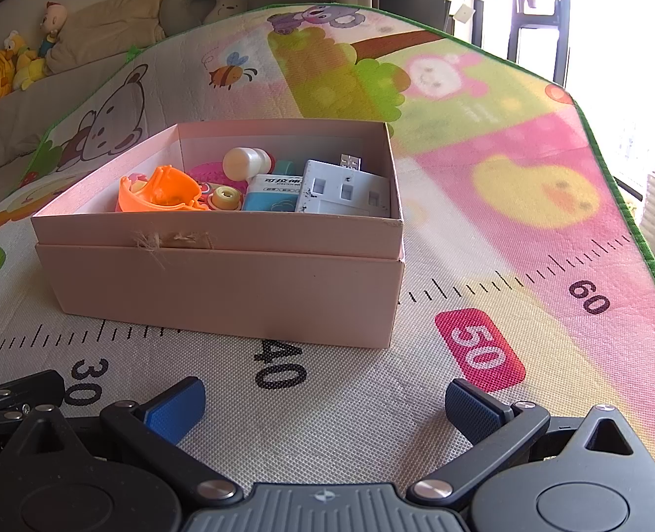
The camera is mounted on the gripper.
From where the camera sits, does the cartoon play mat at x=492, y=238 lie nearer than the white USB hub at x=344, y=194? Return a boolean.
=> false
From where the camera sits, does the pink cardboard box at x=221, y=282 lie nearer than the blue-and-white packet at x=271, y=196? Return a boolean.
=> true
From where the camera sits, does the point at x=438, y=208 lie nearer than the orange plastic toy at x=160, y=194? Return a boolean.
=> false
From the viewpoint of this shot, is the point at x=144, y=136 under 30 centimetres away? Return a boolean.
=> false
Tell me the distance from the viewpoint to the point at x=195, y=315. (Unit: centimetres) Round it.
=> about 17 centimetres
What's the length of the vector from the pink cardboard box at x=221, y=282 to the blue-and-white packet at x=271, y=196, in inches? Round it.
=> about 3 inches
